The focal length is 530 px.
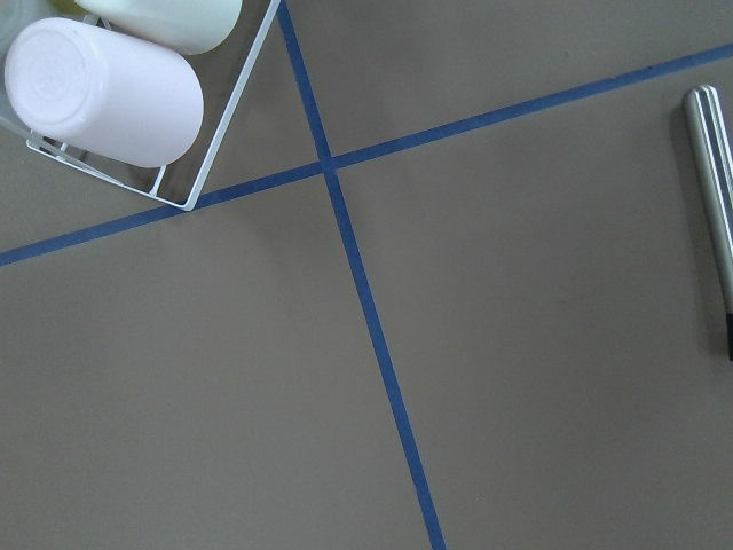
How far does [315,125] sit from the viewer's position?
1.362 ft

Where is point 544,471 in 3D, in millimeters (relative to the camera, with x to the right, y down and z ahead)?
(132, 144, 397)

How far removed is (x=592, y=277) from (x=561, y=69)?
16.5cm

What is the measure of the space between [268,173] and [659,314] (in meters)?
0.32

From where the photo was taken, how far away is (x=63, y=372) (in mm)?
402

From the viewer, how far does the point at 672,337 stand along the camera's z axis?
0.40 m

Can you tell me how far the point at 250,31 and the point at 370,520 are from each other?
386mm

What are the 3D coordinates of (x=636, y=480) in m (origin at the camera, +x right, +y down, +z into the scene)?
(0.201, 0.151, 0.396)

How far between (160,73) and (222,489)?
0.949 ft

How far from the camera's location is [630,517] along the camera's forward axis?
1.294 ft

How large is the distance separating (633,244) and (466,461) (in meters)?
0.21

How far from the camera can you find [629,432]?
398 millimetres

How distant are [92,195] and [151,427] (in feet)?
0.60

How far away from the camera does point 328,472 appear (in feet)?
1.30

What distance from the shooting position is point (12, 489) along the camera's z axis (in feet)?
1.30

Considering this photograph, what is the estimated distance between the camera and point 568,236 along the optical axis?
16.08 inches

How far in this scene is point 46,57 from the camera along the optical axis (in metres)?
0.25

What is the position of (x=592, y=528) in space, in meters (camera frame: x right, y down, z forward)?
(0.167, 0.186, 0.394)
